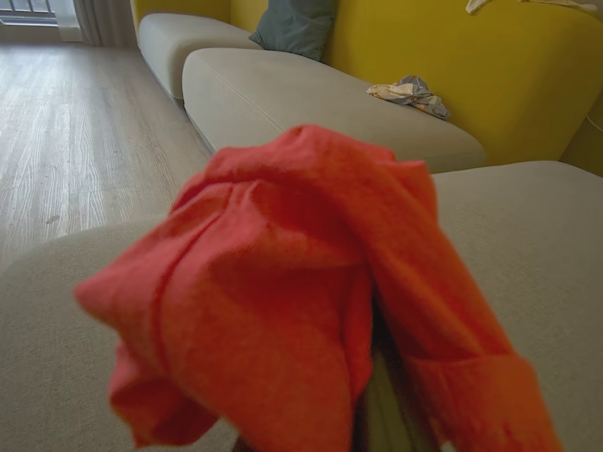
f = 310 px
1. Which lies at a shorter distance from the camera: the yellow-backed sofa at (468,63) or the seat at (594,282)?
seat
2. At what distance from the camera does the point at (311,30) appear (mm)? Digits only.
1290
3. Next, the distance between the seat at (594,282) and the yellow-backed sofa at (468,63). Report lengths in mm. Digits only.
748
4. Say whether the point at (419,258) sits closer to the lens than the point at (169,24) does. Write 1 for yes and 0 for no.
1
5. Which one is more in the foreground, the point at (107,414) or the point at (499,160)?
point at (107,414)
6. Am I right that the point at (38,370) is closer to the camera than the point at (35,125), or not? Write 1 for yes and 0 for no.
1
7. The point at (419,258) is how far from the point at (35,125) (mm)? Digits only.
1740
